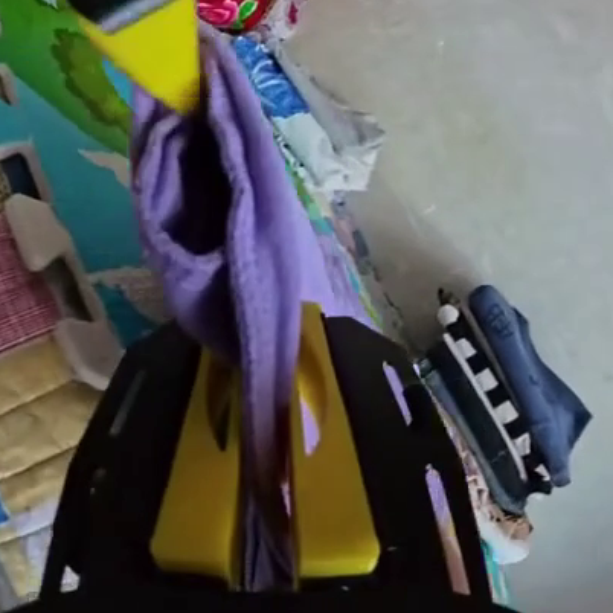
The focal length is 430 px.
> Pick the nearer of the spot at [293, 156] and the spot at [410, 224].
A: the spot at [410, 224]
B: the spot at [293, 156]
B: the spot at [293, 156]
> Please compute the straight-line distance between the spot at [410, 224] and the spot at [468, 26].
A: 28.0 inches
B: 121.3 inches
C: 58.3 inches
A: 28.0 inches
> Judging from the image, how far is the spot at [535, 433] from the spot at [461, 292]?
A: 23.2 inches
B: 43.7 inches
A: 23.2 inches
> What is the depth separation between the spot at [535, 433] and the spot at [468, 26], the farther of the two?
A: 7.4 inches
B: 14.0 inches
B: 14.0 inches
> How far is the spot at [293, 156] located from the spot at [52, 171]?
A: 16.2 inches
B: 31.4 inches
B: 31.4 inches
